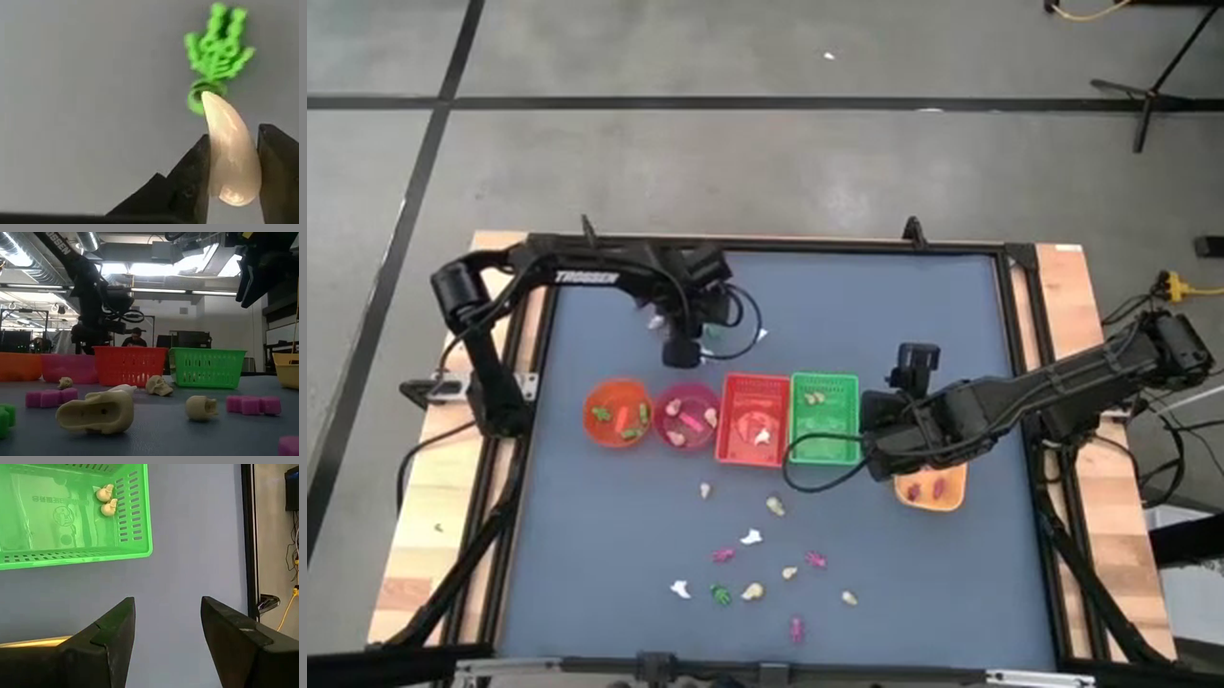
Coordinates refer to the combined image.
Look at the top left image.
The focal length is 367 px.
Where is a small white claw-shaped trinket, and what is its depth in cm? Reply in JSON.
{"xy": [227, 150], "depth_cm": 9.4}
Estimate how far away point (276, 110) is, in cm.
12.1
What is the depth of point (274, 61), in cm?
11.9
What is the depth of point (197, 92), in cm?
11.4
